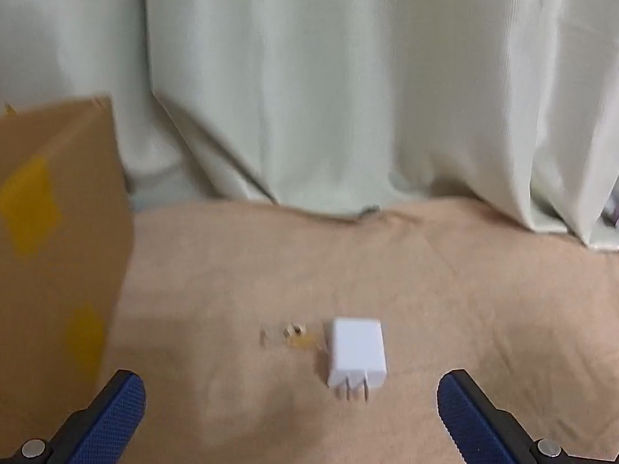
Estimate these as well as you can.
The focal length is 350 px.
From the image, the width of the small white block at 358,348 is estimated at 0.039 m.
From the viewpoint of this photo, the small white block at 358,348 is 0.237 m away.
